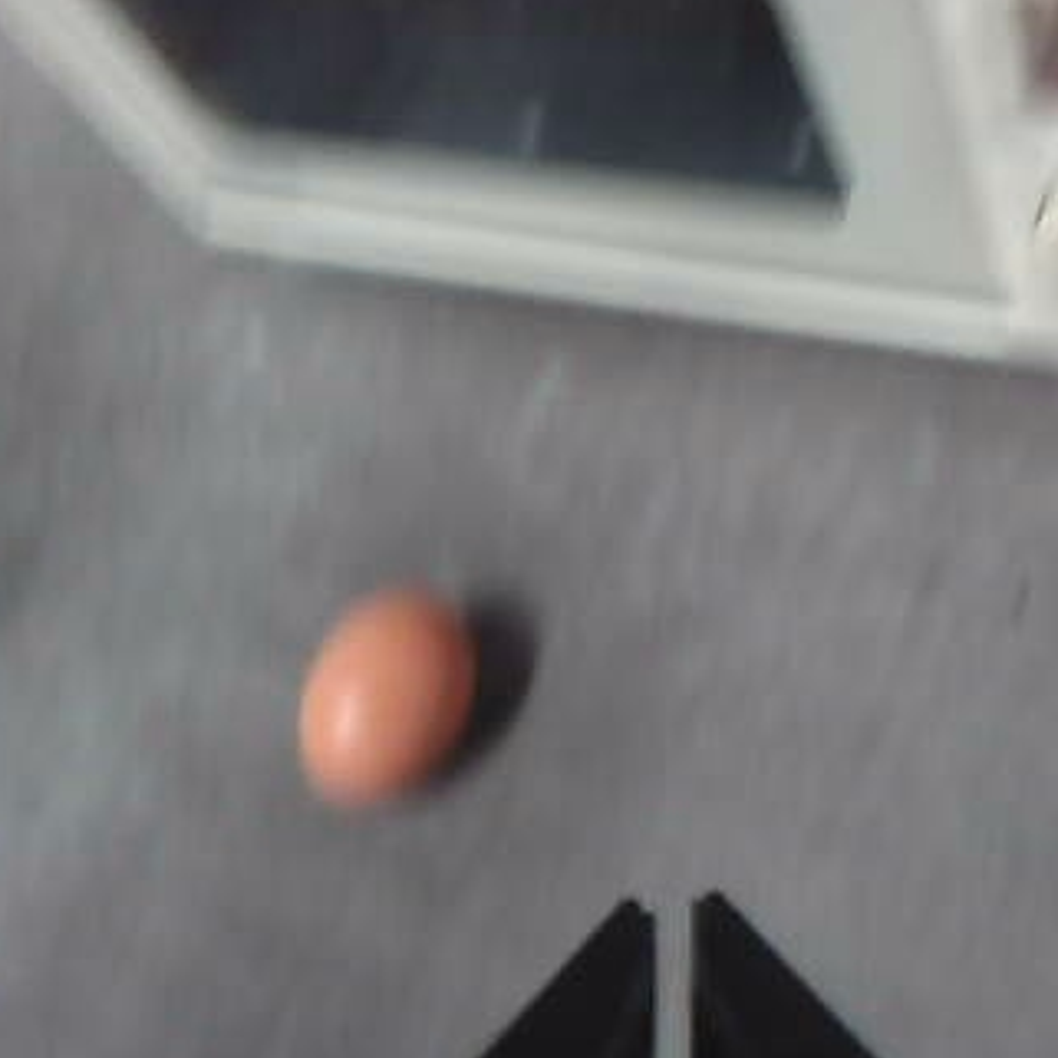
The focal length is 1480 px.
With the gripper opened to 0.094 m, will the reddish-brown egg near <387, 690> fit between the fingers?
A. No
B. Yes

B

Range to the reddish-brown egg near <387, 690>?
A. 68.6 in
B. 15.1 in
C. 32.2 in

B

